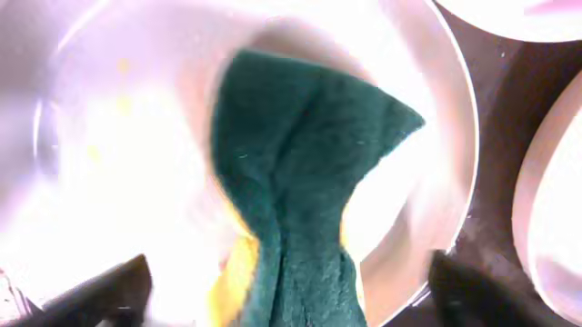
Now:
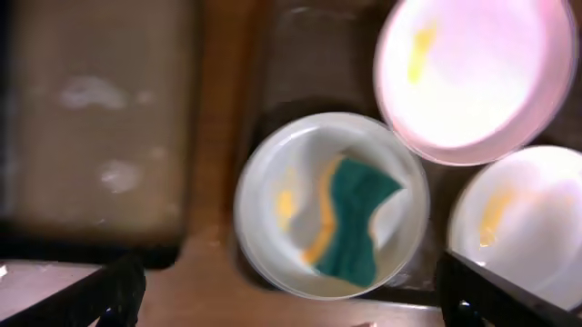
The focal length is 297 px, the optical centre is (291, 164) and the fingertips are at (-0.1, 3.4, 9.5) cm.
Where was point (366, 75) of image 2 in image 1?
out of view
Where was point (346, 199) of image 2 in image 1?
[266, 172]
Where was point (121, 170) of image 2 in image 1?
out of view
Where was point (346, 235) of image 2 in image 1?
[279, 264]
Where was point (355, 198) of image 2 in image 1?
[288, 166]
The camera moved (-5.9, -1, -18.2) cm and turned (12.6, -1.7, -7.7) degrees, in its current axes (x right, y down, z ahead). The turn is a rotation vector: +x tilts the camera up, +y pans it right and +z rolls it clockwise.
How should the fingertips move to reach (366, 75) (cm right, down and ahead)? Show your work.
In image 1: out of view, so can't triangulate
Depth by eye ~ 30.2 cm
Right of the camera = (x - centre x) * depth / focal length = (366 - 291) * 30.2 / 297 = 7.6 cm
Down from the camera = (y - centre y) * depth / focal length = (75 - 164) * 30.2 / 297 = -9.0 cm
Offset = (right, down, depth) - fingertips = (7.6, -9.0, 30.2) - (-0.1, 3.4, 9.5) = (7.7, -12.4, 20.7) cm
Would the fingertips close on that exact spot? no
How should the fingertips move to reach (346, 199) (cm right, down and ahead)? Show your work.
In image 1: (266, 172)
Lens distortion: small
Without the rotation = (266, 172) rotated by (-12.6, 1.7, 7.7) degrees = (269, 236)
Parallax in x = 269 - 346 = -77 px
Pixels from centre = 269 - 291 = -22 px
Depth = (focal length * move right - pixels from centre * move ahead) / parallax = (297 * (-5.9) - (-22) * (-18.2)) / (-77) = (-1752.3 - 400.4) / (-77) = -2152.7 / (-77) = 28.0 cm
Right of the camera = (x - centre x) * depth / focal length = (346 - 291) * 28.0 / 297 = 5.2 cm
Down from the camera = (y - centre y) * depth / focal length = (199 - 164) * 28.0 / 297 = 3.3 cm
Offset = (right, down, depth) - fingertips = (5.2, 3.3, 28.0) - (-0.1, 3.4, 9.5) = (5.3, -0.1, 18.5) cm
Would the fingertips close on that exact spot? no
